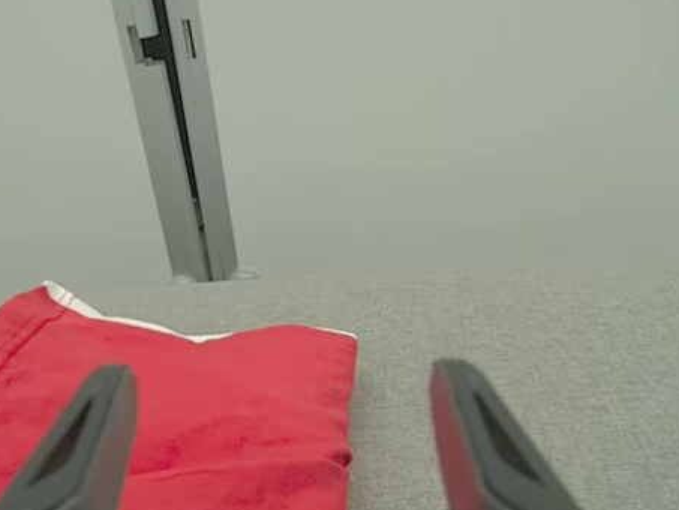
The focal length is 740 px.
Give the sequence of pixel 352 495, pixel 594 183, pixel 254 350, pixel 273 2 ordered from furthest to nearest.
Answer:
pixel 594 183
pixel 273 2
pixel 254 350
pixel 352 495

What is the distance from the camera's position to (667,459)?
29.2 centimetres

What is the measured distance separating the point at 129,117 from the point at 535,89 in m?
0.394

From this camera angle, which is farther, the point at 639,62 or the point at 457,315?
the point at 639,62

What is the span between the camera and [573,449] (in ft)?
0.983

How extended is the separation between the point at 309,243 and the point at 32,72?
0.332 meters

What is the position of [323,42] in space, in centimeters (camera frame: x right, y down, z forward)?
(-1.7, -19.7, 71.7)

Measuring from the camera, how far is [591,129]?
2.449 feet

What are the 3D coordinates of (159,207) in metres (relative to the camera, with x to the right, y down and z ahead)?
(-0.193, -0.051, 0.788)

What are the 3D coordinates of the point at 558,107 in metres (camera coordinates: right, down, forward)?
(0.203, -0.137, 0.738)

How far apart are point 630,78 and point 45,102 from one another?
1.846 ft

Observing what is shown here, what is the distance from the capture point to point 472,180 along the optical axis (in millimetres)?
767

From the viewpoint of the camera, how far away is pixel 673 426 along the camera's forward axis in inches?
12.25

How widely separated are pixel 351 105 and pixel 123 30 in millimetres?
231

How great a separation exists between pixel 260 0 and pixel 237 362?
0.494 m

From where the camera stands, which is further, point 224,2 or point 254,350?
point 224,2

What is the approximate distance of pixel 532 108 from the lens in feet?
2.424

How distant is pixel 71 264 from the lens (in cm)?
81.4

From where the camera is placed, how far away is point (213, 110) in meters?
0.746

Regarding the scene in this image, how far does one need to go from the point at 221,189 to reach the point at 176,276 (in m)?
0.116

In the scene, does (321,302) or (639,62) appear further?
(639,62)

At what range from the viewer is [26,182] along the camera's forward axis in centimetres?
77.5

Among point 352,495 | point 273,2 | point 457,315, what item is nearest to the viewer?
point 352,495
